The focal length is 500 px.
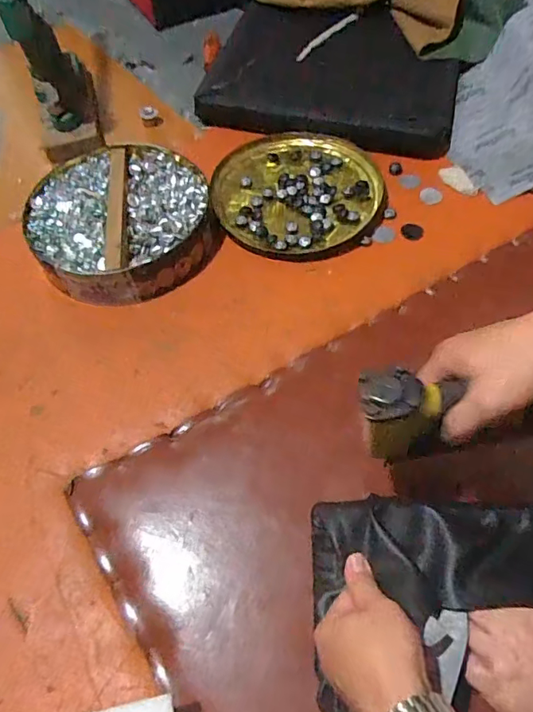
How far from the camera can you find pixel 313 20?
0.904m

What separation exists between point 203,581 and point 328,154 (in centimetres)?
65.2

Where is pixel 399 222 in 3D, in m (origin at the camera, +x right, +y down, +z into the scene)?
(0.197, -0.197, 0.743)

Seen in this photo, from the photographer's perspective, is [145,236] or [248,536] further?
[145,236]

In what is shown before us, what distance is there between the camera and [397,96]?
84.1cm

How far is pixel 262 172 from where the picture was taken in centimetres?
81.0

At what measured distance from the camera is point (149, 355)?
25.01 inches

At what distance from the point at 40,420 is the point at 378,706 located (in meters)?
0.466

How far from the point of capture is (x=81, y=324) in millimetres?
664

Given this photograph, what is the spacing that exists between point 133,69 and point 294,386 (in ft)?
2.417

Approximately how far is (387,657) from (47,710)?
1.022ft

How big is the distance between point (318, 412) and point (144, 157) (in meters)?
0.475

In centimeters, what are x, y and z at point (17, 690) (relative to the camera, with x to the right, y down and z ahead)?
(-22.3, 30.0, 45.0)

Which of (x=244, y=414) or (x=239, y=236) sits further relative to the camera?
(x=239, y=236)

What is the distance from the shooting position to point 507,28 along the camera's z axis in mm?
800

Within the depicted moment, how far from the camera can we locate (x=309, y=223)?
29.06 inches

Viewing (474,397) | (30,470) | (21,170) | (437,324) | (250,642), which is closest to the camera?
(474,397)

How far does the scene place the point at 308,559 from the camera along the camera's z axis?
514 mm

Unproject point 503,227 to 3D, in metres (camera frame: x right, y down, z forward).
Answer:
(0.344, -0.187, 0.730)

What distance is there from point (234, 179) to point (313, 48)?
0.294 metres

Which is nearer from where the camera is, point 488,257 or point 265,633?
point 265,633

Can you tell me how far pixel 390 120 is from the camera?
824 millimetres

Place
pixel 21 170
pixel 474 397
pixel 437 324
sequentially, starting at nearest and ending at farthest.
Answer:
pixel 474 397, pixel 437 324, pixel 21 170
